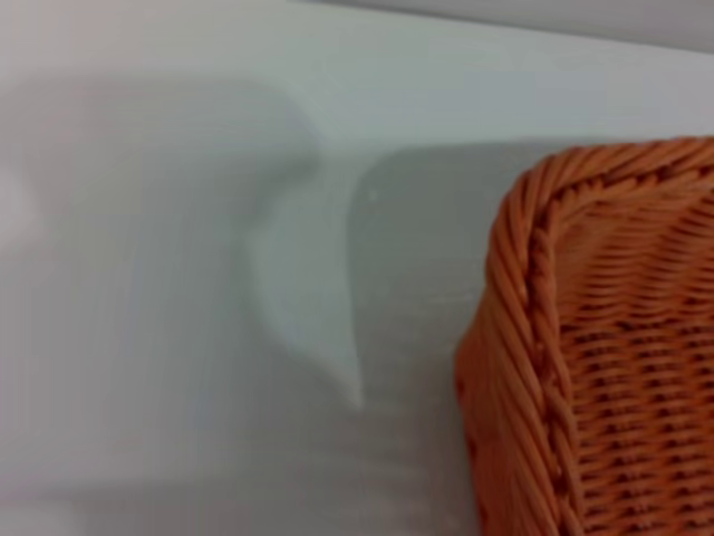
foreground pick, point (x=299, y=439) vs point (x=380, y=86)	point (x=299, y=439)
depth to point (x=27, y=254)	0.216 metres
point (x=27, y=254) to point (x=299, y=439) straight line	0.105 metres
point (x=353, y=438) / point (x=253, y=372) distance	0.040 metres
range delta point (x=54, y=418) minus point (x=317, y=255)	-0.042 metres
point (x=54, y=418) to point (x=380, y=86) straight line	0.171 metres
